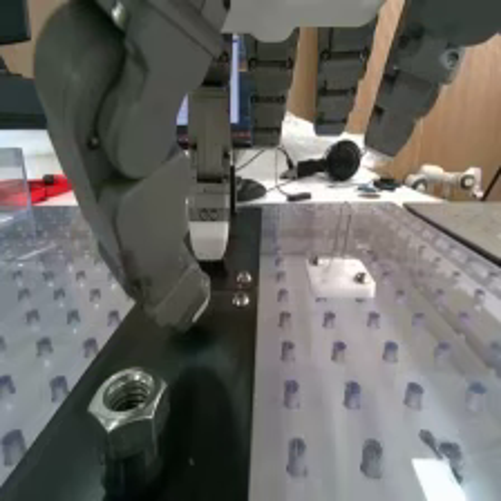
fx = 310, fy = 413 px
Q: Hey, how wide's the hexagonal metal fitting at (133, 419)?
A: 1.8 centimeters.
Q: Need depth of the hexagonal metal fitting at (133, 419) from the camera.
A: 7.8 centimeters.
